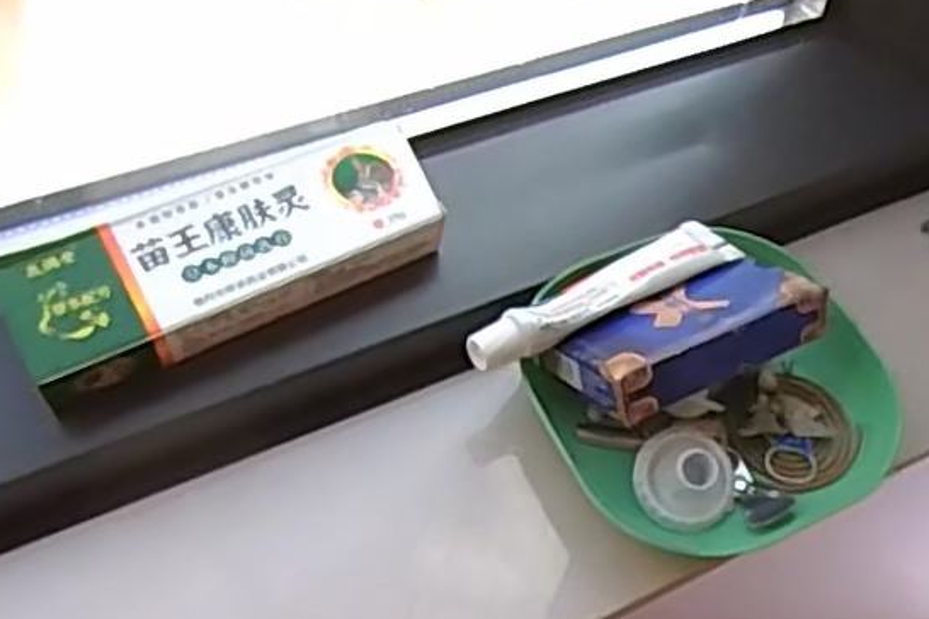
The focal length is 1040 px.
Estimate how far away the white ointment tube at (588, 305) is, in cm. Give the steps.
Opposite edges: (469, 358), (724, 237)
Actual span ≈ 10.4 cm
Span in the image = √((724 - 469)² + (358 - 237)²) = 282 px
Distance from the camera = focal length · actual span / span in the image = 1040 · 10.4 / 282 = 38.4 cm
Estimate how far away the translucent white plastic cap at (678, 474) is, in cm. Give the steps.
Opposite edges: (684, 427), (684, 532)
Actual span ≈ 3.7 cm
Span in the image = 532 - 427 = 105 px
Distance from the camera = focal length · actual span / span in the image = 1040 · 3.7 / 105 = 36.6 cm
